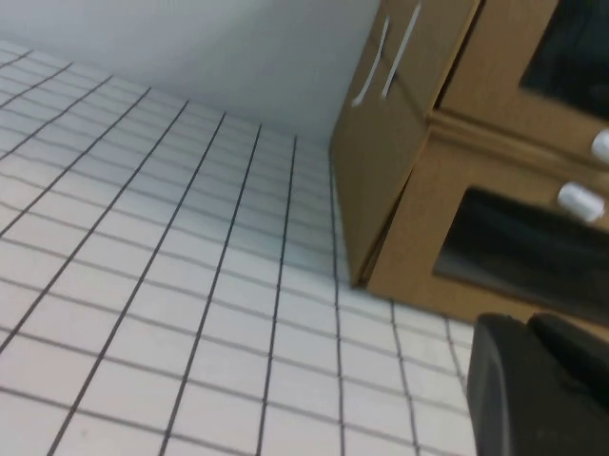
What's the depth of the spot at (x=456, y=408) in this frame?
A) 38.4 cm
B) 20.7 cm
A
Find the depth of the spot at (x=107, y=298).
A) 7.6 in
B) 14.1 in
B
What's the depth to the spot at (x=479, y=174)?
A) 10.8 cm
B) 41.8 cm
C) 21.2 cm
B
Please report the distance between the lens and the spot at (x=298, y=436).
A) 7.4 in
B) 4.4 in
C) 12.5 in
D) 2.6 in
C
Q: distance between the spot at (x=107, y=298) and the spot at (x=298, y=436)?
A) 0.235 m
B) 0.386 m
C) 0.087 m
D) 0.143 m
D
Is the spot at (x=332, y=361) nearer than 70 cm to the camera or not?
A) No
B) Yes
B
